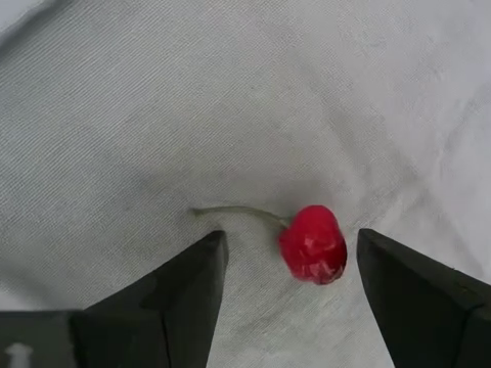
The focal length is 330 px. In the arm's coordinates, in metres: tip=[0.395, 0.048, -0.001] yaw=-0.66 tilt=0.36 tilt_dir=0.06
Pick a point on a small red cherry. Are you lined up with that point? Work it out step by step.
Small red cherry: pixel (313, 243)
Going straight down, the gripper lands at: (288, 245)
Offset right in the picture ≈ 0.002 m
Offset up in the picture ≈ 0.004 m
Picture right, in the arm's axes = (cos(yaw), sin(yaw)) = (cos(-0.66), sin(-0.66)) = (0.790, -0.613)
Picture up, in the arm's axes = (-sin(yaw), cos(yaw)) = (0.613, 0.790)
Move = offset right × picture right + offset up × picture up = 0.002 × (0.790, -0.613) + 0.004 × (0.613, 0.790) = (0.004, 0.002) m
New position = tip + move = (0.395, 0.048) + (0.004, 0.002) = (0.399, 0.050) m
Distance to move = √(0.004² + 0.002²) = 0.004 m
Lined up (within 0.02 m)? 0.004 < 0.02, so yes
